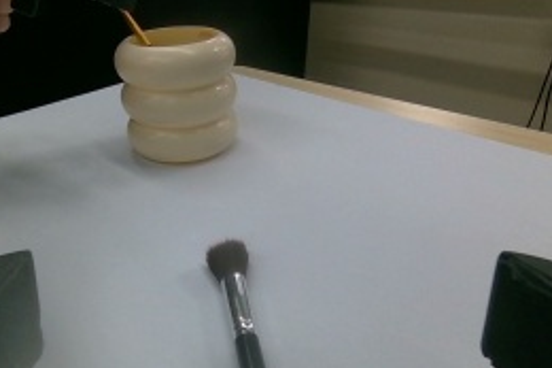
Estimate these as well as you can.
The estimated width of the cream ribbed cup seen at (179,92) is 95mm.
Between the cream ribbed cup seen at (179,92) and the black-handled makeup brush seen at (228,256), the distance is 165mm.
